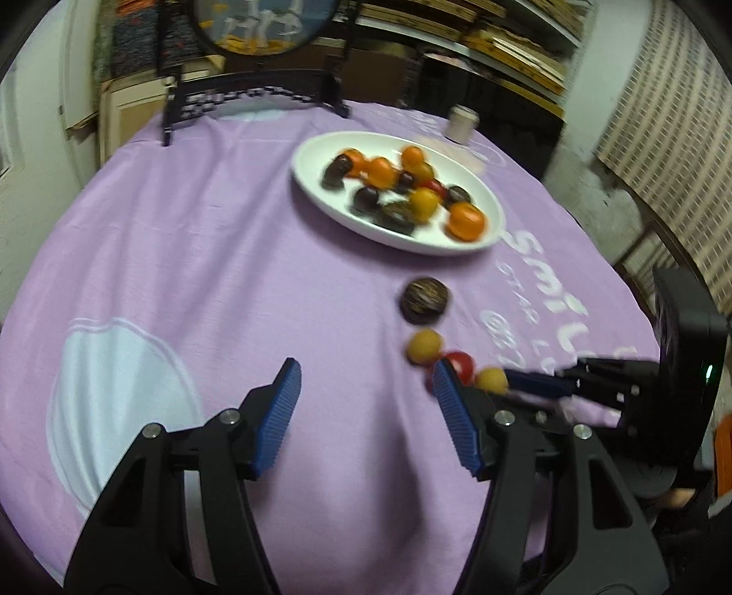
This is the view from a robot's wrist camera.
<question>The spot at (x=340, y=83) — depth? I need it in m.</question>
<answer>0.487 m.</answer>
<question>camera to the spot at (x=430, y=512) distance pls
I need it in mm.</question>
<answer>121 mm.</answer>
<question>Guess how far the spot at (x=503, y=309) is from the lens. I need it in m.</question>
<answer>0.249 m.</answer>
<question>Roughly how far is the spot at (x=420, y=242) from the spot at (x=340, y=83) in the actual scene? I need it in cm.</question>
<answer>49.7 cm.</answer>
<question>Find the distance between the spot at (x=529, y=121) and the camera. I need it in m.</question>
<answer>1.141 m.</answer>
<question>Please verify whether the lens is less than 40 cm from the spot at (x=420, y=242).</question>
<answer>Yes.</answer>
